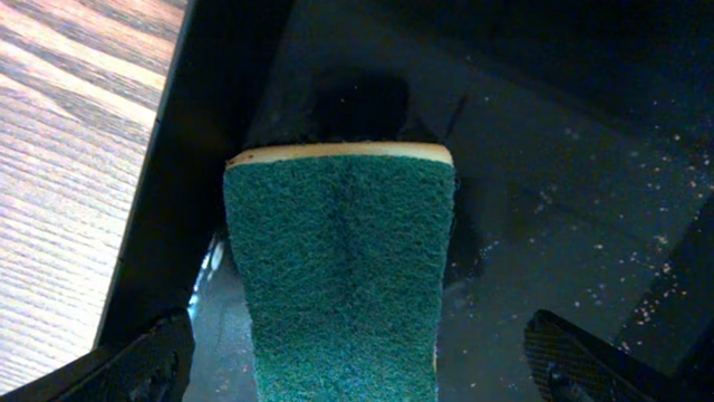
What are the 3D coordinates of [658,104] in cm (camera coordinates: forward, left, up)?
(11.0, -9.1, 3.0)

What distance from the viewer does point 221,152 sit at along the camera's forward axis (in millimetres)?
99

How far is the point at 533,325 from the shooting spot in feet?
0.30

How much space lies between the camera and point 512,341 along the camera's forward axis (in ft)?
0.42

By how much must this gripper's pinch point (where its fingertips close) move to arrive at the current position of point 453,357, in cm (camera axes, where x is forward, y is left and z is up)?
(3.5, -3.5, -2.2)

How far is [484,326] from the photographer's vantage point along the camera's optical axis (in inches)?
5.00

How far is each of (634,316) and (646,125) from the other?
67 millimetres

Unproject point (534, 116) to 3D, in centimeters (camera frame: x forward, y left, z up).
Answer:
(11.0, -5.3, 2.6)

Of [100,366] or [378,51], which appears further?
[378,51]

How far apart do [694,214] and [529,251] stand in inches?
2.18

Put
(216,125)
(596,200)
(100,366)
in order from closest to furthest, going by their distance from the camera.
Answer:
(100,366)
(216,125)
(596,200)

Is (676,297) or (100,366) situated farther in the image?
(676,297)

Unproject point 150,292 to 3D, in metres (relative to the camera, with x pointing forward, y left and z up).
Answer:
(0.093, 0.054, -0.023)

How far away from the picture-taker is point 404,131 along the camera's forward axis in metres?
0.11

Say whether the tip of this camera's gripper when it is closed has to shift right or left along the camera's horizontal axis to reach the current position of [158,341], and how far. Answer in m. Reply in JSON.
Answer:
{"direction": "left", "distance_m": 0.043}

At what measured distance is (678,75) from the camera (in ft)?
0.35

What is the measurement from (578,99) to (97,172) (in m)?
0.15

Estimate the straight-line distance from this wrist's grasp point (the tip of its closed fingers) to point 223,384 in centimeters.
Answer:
6.8

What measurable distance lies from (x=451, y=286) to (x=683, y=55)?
0.323 ft

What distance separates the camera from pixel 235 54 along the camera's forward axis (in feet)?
0.28

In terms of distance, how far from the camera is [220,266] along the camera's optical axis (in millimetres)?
119

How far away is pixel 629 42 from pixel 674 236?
0.07 m

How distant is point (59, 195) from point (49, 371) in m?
0.07

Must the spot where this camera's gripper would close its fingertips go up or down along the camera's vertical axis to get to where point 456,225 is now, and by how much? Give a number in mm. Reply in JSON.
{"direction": "up", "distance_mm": 26}

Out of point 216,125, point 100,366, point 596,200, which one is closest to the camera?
point 100,366

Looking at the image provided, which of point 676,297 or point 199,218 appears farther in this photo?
point 676,297

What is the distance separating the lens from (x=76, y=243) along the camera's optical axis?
0.12 metres
